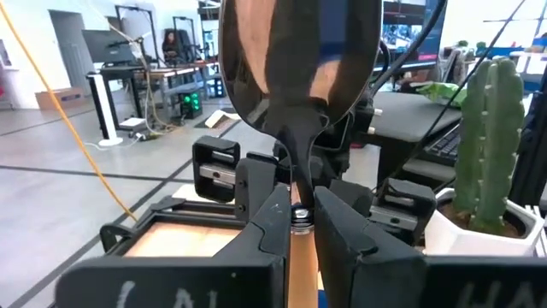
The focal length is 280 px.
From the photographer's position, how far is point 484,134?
34.8 centimetres

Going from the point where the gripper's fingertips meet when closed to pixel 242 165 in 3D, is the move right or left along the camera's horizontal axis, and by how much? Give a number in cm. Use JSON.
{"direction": "left", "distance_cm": 3.5}

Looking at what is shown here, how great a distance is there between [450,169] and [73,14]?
21.390ft

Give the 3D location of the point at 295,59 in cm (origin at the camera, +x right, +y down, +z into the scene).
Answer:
(0.7, -3.3, 9.4)

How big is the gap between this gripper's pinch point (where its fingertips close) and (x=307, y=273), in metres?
0.027

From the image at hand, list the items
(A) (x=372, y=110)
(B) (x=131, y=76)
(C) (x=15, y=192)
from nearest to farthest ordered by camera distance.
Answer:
(A) (x=372, y=110) < (C) (x=15, y=192) < (B) (x=131, y=76)

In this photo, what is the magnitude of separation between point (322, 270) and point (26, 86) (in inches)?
267.86

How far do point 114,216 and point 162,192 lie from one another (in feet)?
1.476

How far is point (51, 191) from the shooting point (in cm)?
261.1

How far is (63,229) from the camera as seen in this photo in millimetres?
2064

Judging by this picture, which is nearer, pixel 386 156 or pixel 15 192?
pixel 386 156

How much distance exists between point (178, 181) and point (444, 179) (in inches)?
99.92

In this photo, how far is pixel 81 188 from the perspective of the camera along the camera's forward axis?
266.0cm

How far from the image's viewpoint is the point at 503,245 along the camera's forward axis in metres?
0.345

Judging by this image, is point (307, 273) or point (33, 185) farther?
point (33, 185)

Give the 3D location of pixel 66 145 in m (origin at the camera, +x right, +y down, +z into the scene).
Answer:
(-2.836, -0.142, 3.710)

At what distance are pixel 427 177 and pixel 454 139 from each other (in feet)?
0.660

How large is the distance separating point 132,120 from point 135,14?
1777mm

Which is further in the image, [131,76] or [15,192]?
[131,76]

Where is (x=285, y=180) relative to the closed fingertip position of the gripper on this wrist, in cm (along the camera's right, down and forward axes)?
(-0.2, -0.1, 9.6)

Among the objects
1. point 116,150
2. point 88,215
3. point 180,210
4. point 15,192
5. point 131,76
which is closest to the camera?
point 180,210

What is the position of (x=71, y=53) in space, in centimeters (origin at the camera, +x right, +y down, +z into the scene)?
(-380.7, -191.9, 510.2)

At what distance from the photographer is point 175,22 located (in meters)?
4.844

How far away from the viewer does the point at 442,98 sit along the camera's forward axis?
1.023 metres

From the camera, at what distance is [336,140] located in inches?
8.32

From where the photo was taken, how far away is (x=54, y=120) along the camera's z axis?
484.4 centimetres

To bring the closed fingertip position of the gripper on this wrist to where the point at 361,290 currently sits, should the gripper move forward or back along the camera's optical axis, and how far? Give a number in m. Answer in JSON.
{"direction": "back", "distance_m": 0.050}
